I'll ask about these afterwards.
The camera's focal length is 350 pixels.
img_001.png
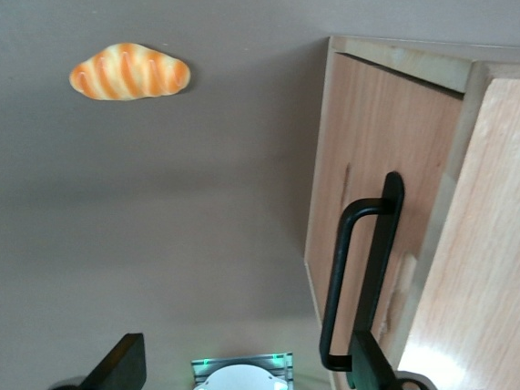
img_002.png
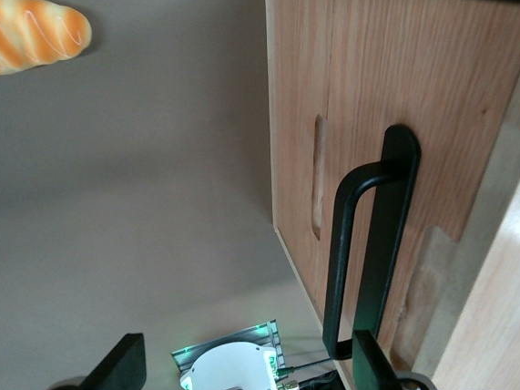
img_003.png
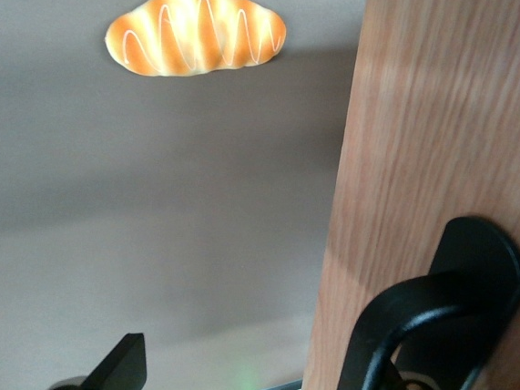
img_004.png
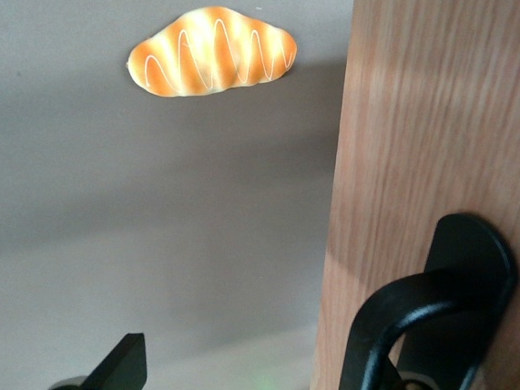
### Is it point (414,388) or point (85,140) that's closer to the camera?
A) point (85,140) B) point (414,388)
B

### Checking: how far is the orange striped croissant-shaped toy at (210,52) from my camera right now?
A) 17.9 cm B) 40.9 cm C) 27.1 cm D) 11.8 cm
C

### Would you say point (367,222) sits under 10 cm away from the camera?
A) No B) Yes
A

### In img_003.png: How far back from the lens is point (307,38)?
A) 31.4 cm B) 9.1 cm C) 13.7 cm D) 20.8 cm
A

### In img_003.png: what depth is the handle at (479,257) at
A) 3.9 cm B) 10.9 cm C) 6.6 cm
B

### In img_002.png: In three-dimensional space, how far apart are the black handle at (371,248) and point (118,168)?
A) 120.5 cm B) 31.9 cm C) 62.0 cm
B

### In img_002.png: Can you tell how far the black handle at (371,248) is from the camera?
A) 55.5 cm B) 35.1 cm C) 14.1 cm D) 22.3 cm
D

